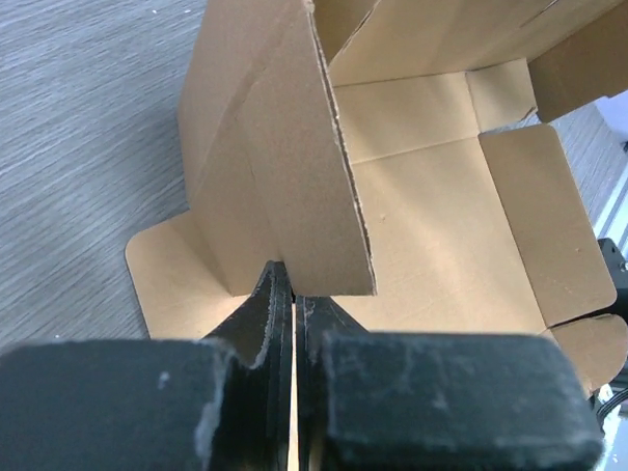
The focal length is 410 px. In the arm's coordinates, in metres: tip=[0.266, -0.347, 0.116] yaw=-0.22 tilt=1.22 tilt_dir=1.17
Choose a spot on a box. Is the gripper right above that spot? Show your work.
Box: at (346, 94)
Going straight down, the gripper lands at: (217, 300)
Gap right in the image ≈ 0.080 m
Gap up in the image ≈ 0.148 m
Image right, in the arm's axes = (cos(yaw), sin(yaw)) = (cos(-0.22), sin(-0.22)) = (0.976, -0.218)
Image up, in the arm's axes = (-sin(yaw), cos(yaw)) = (0.218, 0.976)
Move = gap right × image right + gap up × image up = 0.080 × (0.976, -0.218) + 0.148 × (0.218, 0.976) = (0.110, 0.127) m
Target = tip + move = (0.266, -0.347) + (0.110, 0.127) = (0.376, -0.220) m
Length of the move = √(0.110² + 0.127²) = 0.168 m
Lined up (within 0.02 m)? 0.168 ≥ 0.02, so no
